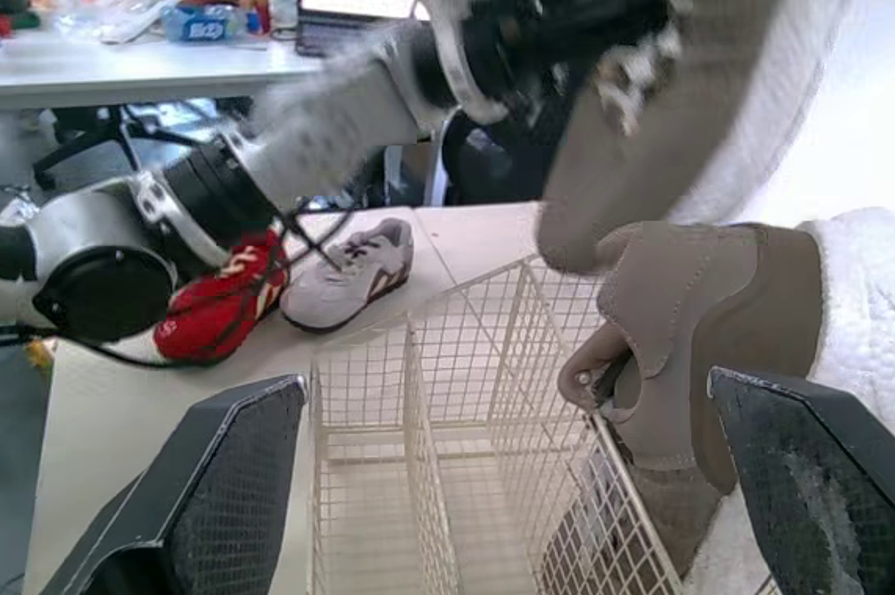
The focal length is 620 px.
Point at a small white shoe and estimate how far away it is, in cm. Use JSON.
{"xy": [326, 296], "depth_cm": 57.7}
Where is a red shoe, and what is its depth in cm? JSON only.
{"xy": [207, 332], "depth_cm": 52.8}
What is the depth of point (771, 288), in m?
0.18
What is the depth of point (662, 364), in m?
0.21
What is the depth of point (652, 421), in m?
0.23
